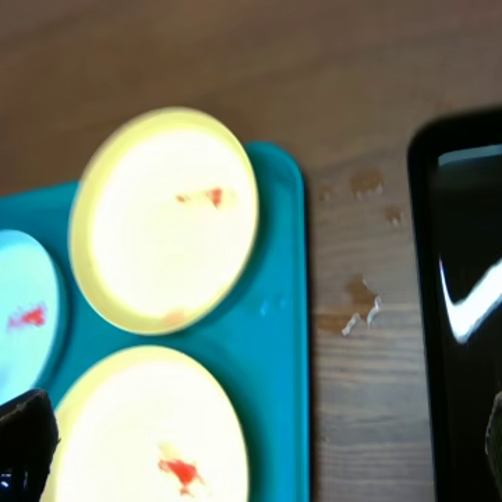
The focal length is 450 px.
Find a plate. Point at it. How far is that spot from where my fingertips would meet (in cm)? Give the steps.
Where the fingertips would meet: pixel (268, 415), depth ≈ 9.5 cm
Plate: pixel (163, 222), depth ≈ 38.4 cm
Forward = object depth - fingertip depth = 38.4 - 9.5 = 28.9 cm
Right of the fingertips ≈ -8.9 cm
Down from the fingertips ≈ -5.7 cm
Distance = sqrt(forward^2 + right^2 + down^2) = sqrt(28.9^2 + (-8.9)^2 + (-5.7)^2) = 30.8 cm
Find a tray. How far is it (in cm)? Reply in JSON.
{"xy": [247, 340], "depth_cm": 33.6}
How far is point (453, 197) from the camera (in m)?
0.30
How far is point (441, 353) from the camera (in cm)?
28.0
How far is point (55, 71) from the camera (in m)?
0.53
